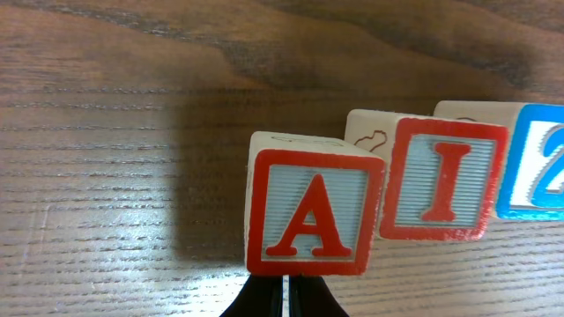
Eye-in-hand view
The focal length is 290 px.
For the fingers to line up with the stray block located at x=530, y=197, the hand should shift 6 cm right.
